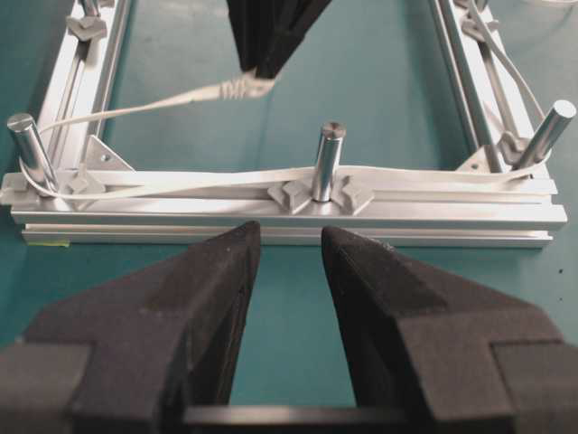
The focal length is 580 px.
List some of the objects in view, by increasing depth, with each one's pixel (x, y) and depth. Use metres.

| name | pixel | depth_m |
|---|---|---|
| metal cylindrical peg | [23, 130] | 0.266 |
| metal cylindrical peg | [333, 134] | 0.276 |
| metal cylindrical peg | [562, 113] | 0.297 |
| silver aluminum frame | [519, 212] | 0.327 |

